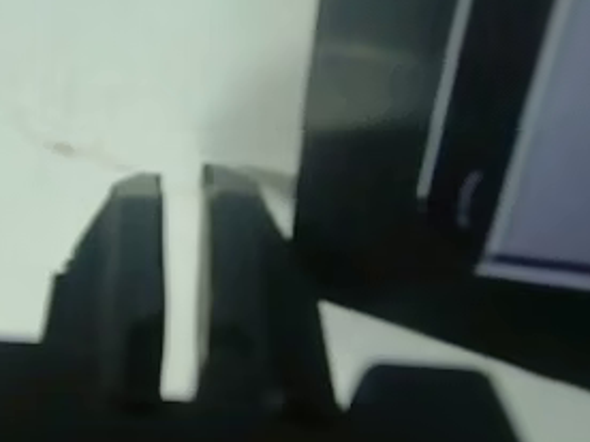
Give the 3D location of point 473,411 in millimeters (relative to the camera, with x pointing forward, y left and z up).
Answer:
(59, -15, -17)

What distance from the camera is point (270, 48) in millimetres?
106

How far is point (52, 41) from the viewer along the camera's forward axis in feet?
0.414

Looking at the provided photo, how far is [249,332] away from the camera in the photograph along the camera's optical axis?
0.229ft

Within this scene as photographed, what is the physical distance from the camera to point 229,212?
0.089m

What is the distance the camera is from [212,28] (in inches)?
4.31

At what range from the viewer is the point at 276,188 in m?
0.115

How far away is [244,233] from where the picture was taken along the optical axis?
0.278 feet

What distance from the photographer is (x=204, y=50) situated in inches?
4.39

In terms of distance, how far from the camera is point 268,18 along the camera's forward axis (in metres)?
0.104
